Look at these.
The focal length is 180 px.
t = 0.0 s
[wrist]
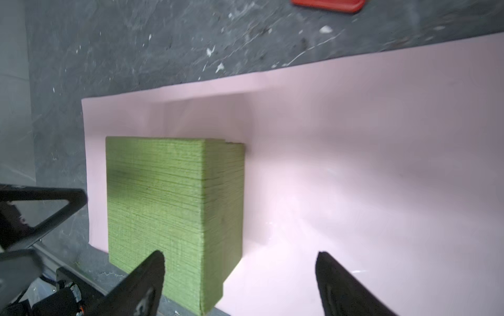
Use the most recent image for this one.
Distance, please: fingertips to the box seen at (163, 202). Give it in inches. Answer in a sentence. The distance separating the box seen at (163, 202) from the fingertips is 3.4 inches.
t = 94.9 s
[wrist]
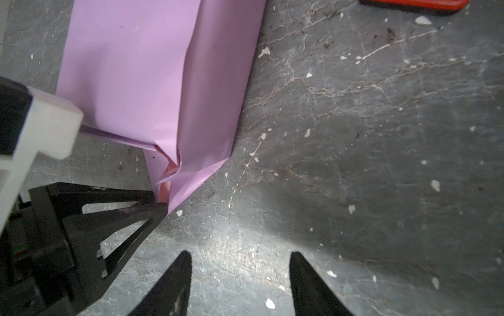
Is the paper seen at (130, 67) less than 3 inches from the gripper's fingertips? no
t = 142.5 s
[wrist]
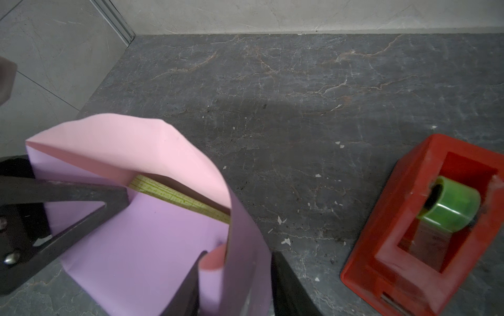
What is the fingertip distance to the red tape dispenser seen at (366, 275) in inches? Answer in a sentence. Measured at the fingertips, my distance to the red tape dispenser seen at (366, 275) is 4.9 inches.
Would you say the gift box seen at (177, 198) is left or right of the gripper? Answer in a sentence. In this image, the gift box seen at (177, 198) sits on the gripper's left.
